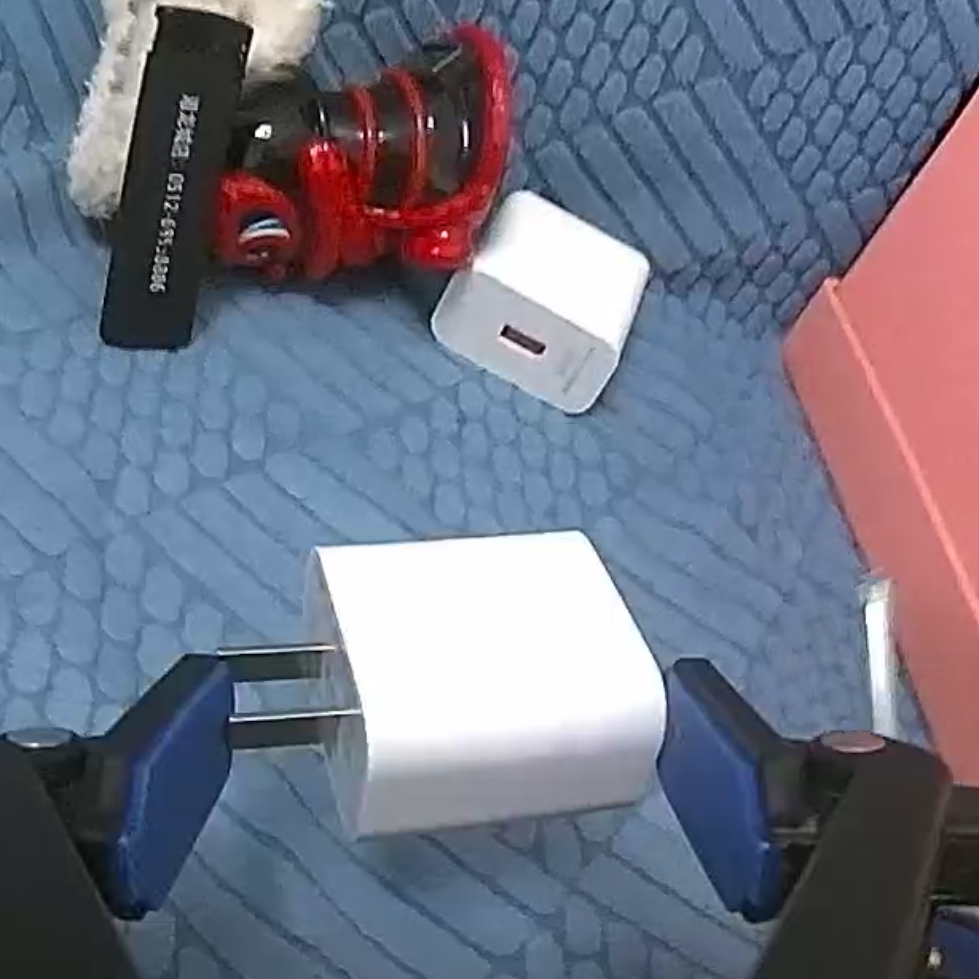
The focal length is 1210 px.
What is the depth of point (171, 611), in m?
0.25
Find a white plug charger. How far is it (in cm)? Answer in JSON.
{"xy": [483, 680], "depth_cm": 15.0}
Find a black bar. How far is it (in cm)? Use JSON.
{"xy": [172, 179], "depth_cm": 27.8}
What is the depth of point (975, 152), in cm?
33.2
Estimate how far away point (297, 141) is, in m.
0.30
